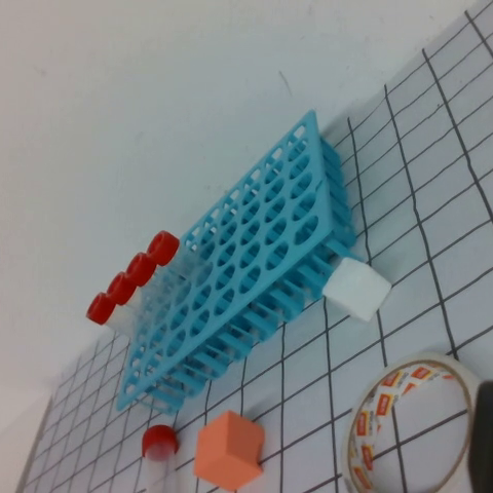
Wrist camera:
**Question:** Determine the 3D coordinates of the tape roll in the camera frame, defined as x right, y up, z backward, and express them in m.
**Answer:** 0.083, -0.063, -0.337

